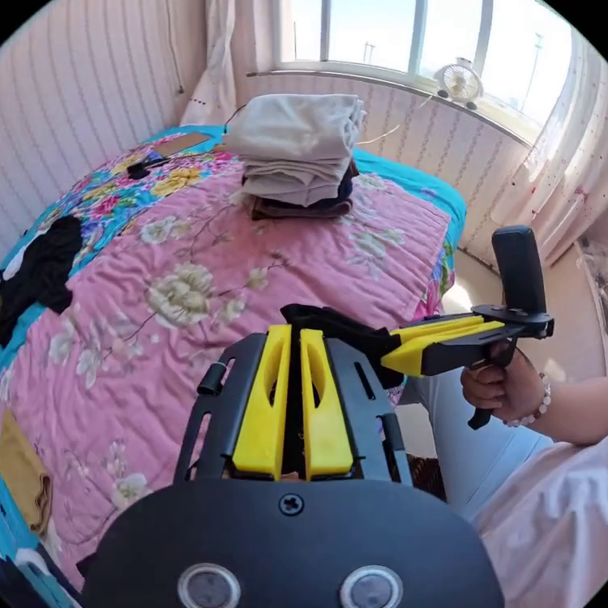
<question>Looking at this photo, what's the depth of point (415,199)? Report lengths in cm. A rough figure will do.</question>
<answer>77 cm</answer>
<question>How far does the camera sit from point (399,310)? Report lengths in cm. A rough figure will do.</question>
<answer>49 cm</answer>
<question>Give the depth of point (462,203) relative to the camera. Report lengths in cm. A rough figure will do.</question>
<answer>83 cm</answer>
